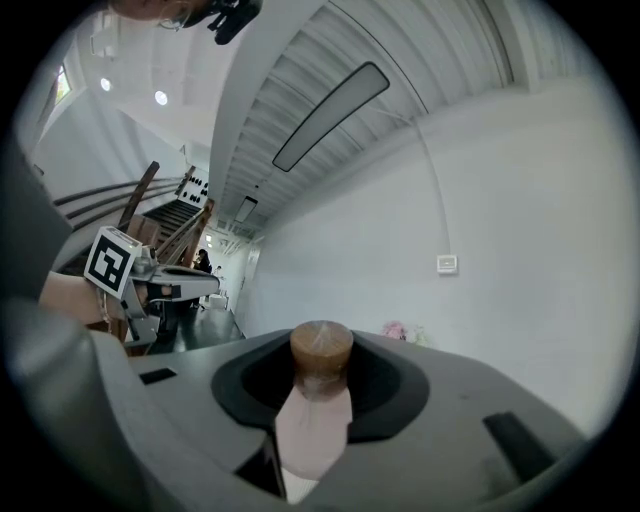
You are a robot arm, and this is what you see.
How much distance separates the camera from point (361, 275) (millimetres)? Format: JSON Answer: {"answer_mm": 958}
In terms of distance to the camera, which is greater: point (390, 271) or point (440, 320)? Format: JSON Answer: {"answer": "point (390, 271)"}
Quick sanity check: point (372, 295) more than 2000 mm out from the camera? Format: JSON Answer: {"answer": false}
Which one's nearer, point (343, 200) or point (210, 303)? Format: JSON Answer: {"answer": "point (343, 200)"}
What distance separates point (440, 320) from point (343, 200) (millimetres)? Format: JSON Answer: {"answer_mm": 1193}
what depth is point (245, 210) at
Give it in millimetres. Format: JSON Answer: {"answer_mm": 2547}
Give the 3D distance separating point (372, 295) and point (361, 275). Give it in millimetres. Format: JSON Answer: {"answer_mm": 158}
